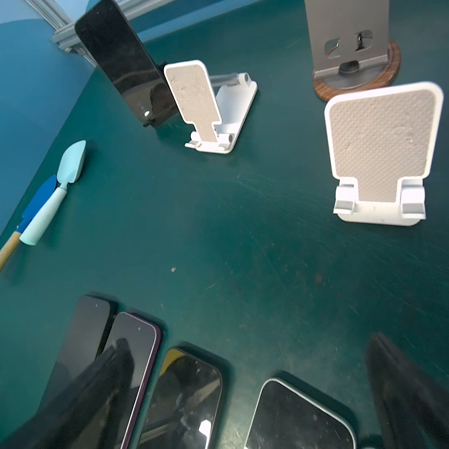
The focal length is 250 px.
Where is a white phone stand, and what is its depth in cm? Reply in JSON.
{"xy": [216, 114], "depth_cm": 30.1}
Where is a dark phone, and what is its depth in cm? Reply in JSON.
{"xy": [180, 420], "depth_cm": 21.8}
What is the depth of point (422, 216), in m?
0.191
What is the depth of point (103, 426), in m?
0.080
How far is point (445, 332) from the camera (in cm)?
17.2
